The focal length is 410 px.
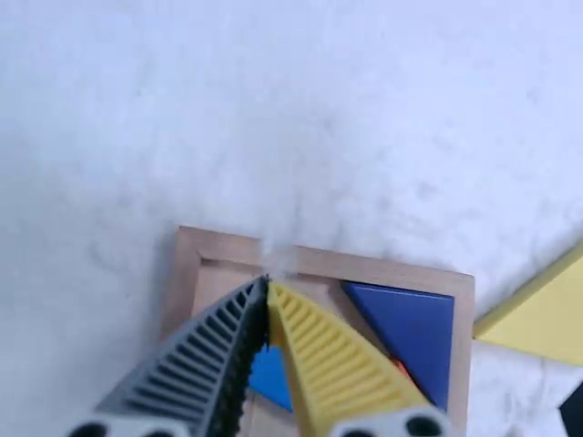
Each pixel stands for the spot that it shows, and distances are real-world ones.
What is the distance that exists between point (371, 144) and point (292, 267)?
5.6cm

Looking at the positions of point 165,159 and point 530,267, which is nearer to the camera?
point 165,159

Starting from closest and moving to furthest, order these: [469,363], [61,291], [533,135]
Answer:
[61,291] < [469,363] < [533,135]

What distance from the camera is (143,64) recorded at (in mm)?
139

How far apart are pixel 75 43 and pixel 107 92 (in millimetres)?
19

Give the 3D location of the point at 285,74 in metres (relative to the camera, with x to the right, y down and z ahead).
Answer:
(0.001, -0.051, 0.150)

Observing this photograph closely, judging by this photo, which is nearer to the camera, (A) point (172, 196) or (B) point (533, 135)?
(A) point (172, 196)

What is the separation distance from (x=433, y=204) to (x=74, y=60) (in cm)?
13.6

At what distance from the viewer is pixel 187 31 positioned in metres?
0.143

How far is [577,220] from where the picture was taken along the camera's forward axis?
175 millimetres

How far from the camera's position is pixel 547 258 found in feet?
0.561

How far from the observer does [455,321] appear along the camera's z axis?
0.494 feet

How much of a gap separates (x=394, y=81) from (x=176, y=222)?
97 millimetres

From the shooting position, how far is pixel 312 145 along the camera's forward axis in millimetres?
151

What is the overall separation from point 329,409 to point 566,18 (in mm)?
196

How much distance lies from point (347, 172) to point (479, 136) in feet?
0.191

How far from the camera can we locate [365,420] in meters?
0.072

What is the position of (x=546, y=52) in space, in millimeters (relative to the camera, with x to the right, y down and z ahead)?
(112, -68, 176)

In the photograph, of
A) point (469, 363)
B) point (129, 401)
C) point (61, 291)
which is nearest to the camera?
point (129, 401)

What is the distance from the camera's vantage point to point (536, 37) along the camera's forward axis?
17.5 centimetres

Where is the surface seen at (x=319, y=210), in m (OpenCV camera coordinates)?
(0.014, -0.001, 0.150)

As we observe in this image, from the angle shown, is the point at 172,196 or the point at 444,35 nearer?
the point at 172,196

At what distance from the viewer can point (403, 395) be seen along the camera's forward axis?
3.09 inches
